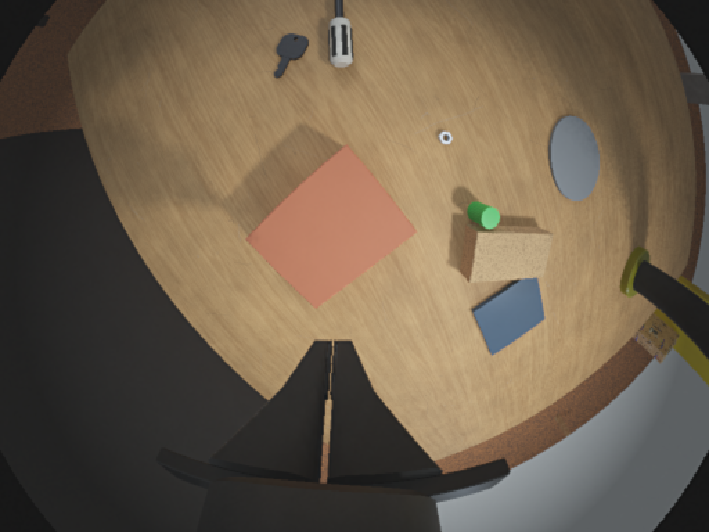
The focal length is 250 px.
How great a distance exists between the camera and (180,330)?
39.6 cm

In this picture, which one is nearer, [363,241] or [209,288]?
[363,241]

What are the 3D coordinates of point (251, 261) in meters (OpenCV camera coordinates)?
(-0.095, -0.004, 0.216)

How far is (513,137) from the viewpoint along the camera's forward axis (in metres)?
0.172

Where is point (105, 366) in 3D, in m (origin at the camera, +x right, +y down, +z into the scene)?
(-0.370, 0.149, 0.213)

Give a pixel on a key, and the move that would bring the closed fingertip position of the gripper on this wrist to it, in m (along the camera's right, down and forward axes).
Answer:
(290, 50), offset (-0.042, -0.206, 0.031)

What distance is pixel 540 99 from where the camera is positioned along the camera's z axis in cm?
15.3

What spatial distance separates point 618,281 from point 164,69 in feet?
2.168

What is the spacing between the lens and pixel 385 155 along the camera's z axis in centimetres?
18.2

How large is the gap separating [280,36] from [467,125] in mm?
175

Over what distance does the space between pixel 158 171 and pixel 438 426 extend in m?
0.515

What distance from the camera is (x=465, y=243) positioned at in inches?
8.14

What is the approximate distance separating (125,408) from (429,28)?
58.0 centimetres

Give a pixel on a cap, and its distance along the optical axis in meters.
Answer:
[483,215], 0.175 meters

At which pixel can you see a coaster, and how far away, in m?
(573,158), 0.171 m

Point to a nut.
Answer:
[442, 140]

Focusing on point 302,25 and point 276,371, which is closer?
point 302,25

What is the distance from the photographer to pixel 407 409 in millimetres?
311

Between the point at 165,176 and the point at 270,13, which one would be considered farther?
the point at 165,176

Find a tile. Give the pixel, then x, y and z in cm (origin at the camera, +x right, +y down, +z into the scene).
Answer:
(510, 313), at (17.7, 5.4, 24.1)

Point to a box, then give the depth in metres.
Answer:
(331, 229), 0.160 metres

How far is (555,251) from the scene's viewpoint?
218mm

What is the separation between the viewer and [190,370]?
0.371 meters
